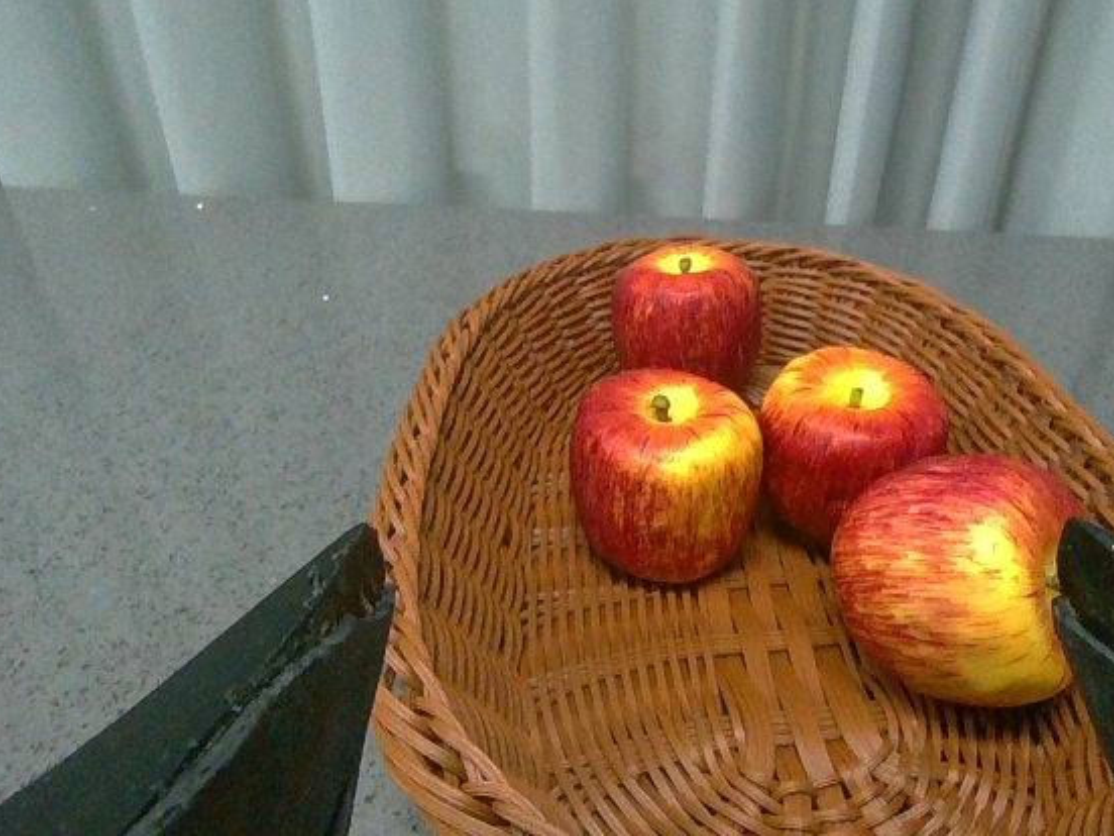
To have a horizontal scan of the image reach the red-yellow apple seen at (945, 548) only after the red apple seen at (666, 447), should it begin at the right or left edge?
Left
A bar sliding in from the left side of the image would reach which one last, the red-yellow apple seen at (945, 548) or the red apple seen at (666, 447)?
The red-yellow apple
